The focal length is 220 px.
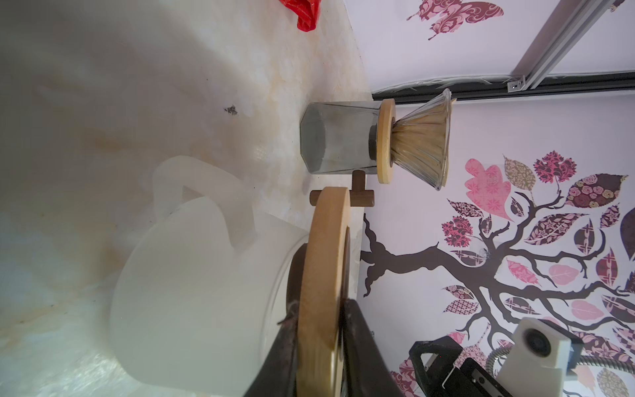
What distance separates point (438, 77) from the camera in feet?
2.235

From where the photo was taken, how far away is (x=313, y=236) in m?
0.088

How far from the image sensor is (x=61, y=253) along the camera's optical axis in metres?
0.093

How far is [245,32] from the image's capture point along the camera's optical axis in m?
0.182

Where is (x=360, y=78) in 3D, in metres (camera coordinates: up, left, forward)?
(0.253, -0.096, 0.546)

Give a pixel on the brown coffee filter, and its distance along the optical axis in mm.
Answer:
[422, 137], 237 mm

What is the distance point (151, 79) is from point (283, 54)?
0.480ft

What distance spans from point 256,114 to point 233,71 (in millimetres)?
37

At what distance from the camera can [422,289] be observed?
67.0cm

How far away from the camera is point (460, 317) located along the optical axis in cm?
62.8

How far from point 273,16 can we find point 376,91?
2.077ft

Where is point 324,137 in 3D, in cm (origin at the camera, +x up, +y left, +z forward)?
(5.8, -0.4, 27.0)

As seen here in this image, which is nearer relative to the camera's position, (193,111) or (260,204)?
(193,111)

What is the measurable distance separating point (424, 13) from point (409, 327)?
0.774m

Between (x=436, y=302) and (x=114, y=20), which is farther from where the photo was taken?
(x=436, y=302)

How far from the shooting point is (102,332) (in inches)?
4.20

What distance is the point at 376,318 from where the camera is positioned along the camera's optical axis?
2.332ft

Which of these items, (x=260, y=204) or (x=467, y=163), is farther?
(x=467, y=163)
